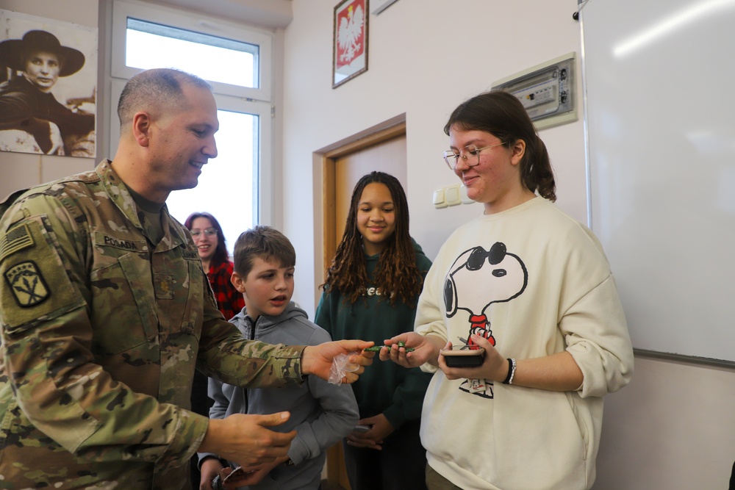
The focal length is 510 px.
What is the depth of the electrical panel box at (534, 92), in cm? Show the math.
Edge pixels: (491, 88), (576, 55)
Real size ≈ 35.3 cm
Size in pixels = √((576 - 491)² + (88 - 55)²) = 91 px
Distance from the camera = focal length × real size / size in pixels = 510 × 35.3 / 91 = 197.8 cm
